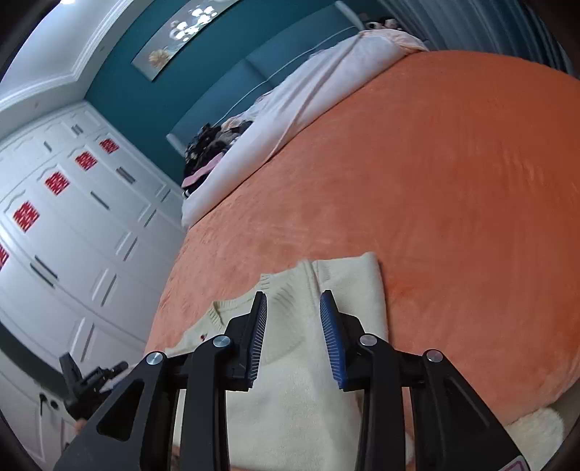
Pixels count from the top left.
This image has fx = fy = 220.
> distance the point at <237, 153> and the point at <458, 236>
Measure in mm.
957 mm
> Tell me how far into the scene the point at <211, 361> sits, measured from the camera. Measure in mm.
66 mm
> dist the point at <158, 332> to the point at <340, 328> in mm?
760 mm
